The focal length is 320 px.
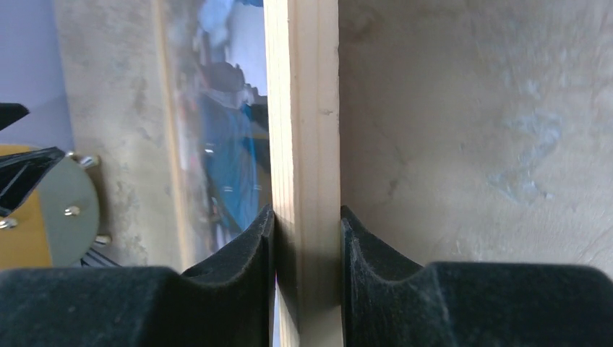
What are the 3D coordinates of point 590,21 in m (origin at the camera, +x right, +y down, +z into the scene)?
(0.149, -0.084, 0.167)

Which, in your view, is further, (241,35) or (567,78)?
(241,35)

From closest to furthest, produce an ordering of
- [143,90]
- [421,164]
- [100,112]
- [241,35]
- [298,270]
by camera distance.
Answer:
[298,270] < [421,164] < [241,35] < [143,90] < [100,112]

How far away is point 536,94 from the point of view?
0.185 meters

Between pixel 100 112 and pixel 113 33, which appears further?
pixel 100 112

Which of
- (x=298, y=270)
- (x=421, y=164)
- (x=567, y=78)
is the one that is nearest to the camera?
(x=298, y=270)

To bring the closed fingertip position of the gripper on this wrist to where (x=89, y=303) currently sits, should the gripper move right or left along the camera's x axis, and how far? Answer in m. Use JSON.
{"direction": "left", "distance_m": 0.021}

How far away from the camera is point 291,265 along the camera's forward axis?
0.118 metres

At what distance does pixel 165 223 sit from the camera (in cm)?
46.5

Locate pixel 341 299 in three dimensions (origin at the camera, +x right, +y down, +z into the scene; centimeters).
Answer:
(1.1, 4.6, 11.9)

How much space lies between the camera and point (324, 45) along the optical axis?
0.379 feet

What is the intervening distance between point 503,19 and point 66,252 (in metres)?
0.670

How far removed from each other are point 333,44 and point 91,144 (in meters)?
0.621

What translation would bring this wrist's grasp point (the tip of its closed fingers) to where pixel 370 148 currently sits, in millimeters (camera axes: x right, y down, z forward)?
(48, -39, 103)

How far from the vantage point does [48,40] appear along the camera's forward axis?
0.597 meters

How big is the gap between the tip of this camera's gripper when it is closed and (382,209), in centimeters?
12.1

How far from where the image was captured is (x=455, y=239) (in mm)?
227

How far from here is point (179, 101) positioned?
394 millimetres

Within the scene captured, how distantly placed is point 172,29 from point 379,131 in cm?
29.7

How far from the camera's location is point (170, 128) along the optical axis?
415 millimetres

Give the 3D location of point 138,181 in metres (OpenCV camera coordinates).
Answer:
(-0.275, 0.005, 0.494)

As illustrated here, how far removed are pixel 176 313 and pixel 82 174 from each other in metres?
0.624

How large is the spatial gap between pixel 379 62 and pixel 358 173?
8.8 cm

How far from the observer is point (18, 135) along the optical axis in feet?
1.913

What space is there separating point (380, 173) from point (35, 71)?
2.297ft

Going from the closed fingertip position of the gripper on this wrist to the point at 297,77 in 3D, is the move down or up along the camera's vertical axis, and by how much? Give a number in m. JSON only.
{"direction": "up", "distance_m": 0.052}
